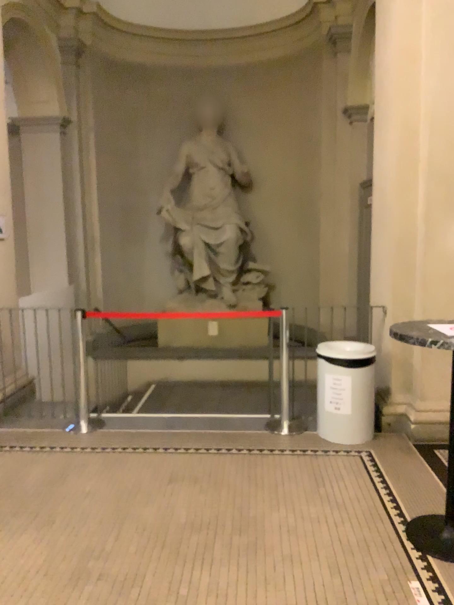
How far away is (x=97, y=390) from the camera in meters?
4.89

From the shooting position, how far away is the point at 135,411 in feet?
15.0

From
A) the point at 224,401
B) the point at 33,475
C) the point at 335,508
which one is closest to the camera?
the point at 335,508

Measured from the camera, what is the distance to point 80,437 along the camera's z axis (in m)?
4.03

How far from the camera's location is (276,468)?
137 inches

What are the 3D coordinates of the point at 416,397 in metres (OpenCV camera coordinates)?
(1.51, 0.80, 4.03)

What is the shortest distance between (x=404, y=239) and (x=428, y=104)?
3.29ft

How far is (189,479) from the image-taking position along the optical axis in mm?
3330

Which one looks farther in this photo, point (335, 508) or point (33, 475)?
point (33, 475)

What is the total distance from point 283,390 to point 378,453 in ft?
2.84

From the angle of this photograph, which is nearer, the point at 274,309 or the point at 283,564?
the point at 283,564

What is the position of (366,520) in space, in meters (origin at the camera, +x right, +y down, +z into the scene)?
(0.78, 1.25, 2.83)

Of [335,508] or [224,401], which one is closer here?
[335,508]

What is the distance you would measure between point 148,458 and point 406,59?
11.7ft

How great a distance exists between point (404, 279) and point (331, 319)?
706mm

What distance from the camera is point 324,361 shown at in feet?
13.0

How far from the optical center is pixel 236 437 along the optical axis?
3990 millimetres

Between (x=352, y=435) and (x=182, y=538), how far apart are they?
1700mm

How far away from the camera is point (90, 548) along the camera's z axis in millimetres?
2607

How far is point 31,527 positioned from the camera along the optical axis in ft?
9.19

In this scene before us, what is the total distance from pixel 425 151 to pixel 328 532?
2.73 m

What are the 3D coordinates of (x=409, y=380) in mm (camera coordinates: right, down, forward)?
(1476, 683, 4102)

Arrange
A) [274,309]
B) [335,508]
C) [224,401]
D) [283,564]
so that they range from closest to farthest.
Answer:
[283,564] → [335,508] → [274,309] → [224,401]
